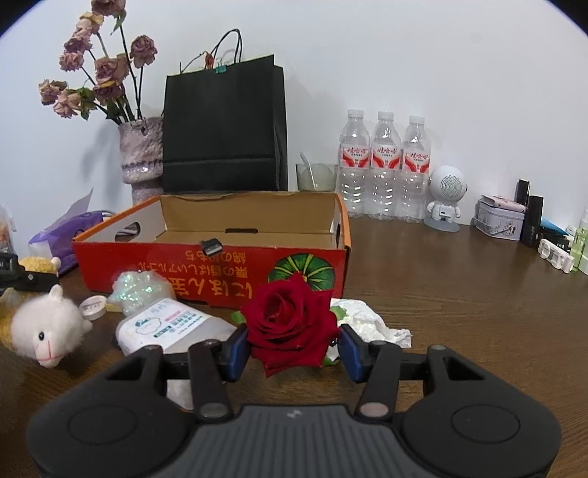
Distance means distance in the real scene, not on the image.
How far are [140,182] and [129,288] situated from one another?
0.45 m

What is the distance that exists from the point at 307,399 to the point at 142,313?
5.49 inches

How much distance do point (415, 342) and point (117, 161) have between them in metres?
0.85

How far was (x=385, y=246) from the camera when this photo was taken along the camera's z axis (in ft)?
1.35

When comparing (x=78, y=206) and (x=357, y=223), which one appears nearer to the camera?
(x=78, y=206)

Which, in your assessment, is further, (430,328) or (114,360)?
(430,328)

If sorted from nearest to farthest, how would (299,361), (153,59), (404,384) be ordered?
(299,361) < (404,384) < (153,59)

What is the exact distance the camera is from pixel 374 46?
420 millimetres

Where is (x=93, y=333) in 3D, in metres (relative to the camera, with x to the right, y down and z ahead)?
(-0.205, 0.069, 0.215)

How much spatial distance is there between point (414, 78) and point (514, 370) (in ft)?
1.83

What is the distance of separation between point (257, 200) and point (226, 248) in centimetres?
22.6

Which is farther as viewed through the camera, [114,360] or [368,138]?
[368,138]

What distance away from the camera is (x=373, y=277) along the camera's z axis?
32.1cm

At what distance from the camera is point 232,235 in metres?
0.45

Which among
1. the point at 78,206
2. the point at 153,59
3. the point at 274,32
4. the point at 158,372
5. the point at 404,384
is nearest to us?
the point at 158,372

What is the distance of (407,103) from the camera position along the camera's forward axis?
1.529ft

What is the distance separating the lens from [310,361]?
0.12 meters

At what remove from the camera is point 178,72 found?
19.92 inches

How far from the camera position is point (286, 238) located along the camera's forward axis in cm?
43.7

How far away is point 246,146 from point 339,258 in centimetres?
34.3

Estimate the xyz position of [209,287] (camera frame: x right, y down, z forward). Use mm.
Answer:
(-82, 21, 252)

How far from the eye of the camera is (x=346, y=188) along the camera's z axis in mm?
529

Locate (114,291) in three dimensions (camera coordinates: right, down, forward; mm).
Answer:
(-161, 23, 205)
